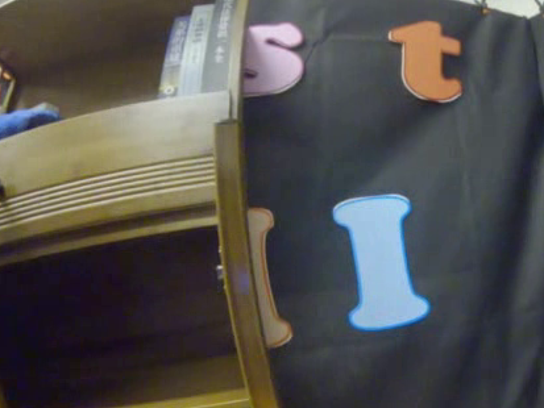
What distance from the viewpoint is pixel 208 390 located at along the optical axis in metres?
0.464

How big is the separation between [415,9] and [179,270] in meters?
0.914

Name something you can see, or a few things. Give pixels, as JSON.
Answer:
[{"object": "cabinet", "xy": [57, 167]}]

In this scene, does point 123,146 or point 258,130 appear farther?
point 258,130

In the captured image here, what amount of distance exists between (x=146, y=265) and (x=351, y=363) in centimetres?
47.5

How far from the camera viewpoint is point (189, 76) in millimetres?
600

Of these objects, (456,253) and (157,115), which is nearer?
(157,115)

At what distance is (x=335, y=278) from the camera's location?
0.848m

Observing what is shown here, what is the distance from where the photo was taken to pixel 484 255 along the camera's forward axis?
33.08 inches

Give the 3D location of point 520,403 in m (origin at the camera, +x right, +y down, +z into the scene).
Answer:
(0.584, 0.541, 0.771)

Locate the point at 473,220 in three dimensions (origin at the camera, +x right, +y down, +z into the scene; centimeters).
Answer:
(44.3, 3.1, 86.1)

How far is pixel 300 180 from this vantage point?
2.943ft

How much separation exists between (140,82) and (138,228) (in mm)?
527

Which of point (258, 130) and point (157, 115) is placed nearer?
point (157, 115)

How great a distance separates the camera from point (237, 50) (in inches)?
21.30

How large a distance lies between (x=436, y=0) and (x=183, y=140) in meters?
0.944

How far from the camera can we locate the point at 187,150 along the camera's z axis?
1.446 ft

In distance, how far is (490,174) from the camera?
2.902 ft
